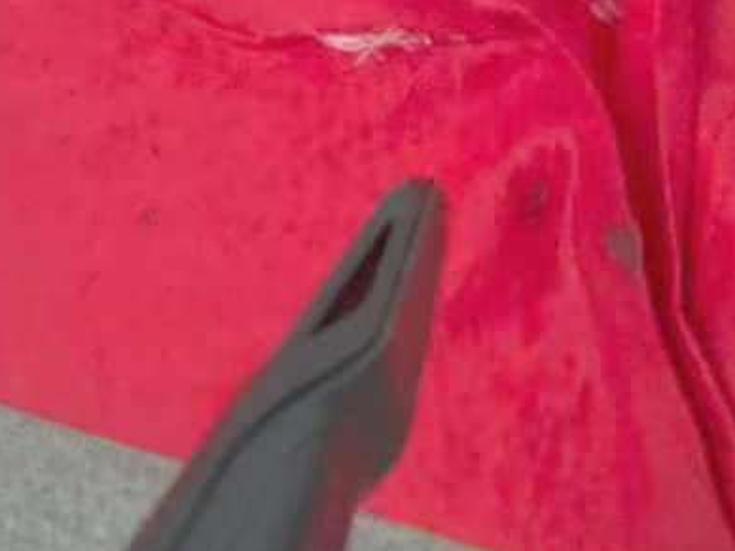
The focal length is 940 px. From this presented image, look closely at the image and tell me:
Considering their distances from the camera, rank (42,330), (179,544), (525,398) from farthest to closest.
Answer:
1. (42,330)
2. (525,398)
3. (179,544)

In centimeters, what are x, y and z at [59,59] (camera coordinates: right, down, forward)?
(-5.9, -4.3, 19.7)

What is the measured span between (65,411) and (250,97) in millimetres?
69

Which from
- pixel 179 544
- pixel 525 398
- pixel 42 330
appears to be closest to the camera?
pixel 179 544

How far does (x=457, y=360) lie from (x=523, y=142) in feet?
0.125

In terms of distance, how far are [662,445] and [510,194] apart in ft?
0.154

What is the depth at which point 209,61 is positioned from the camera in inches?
7.21

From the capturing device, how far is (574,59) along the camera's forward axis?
144 mm

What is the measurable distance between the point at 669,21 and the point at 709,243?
1.42 inches

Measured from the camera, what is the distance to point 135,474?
19.0 cm

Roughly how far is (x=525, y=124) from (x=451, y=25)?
2.3cm

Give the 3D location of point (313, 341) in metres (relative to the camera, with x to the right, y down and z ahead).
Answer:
(-0.004, 0.006, 0.088)

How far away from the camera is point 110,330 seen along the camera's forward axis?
0.635ft

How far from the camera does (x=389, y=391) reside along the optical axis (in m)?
0.089

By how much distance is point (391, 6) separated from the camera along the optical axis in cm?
16.4

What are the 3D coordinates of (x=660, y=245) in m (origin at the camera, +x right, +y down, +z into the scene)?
(0.045, -0.004, 0.141)

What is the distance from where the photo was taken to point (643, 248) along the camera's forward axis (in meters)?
0.142

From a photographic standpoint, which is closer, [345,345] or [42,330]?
[345,345]

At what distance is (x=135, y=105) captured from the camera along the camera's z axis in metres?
0.190

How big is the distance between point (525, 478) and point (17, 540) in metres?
0.104

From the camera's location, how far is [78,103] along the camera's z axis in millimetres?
196

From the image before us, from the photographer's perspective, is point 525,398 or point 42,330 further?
point 42,330
